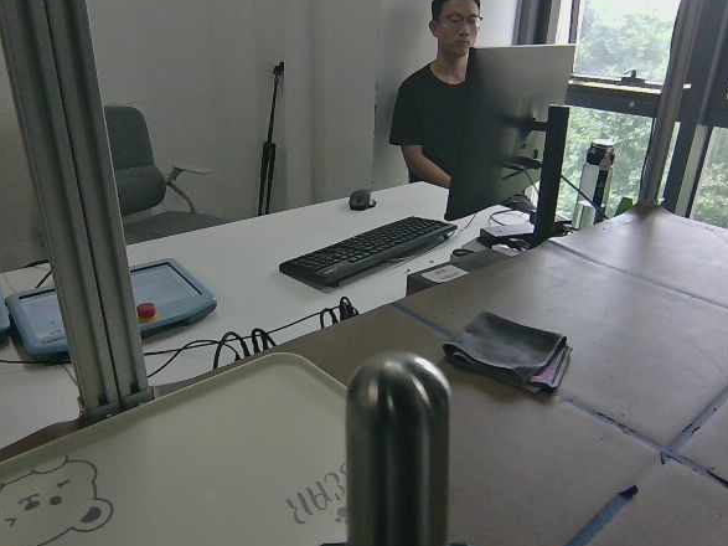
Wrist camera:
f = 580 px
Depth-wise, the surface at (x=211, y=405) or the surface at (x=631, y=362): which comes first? The surface at (x=211, y=405)
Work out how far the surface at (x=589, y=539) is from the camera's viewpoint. 0.52 m
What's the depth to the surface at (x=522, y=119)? 1.27 m
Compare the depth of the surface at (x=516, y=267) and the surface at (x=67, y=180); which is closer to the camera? The surface at (x=67, y=180)
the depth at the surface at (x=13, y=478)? 0.54 m
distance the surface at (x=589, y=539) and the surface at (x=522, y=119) 0.95 m
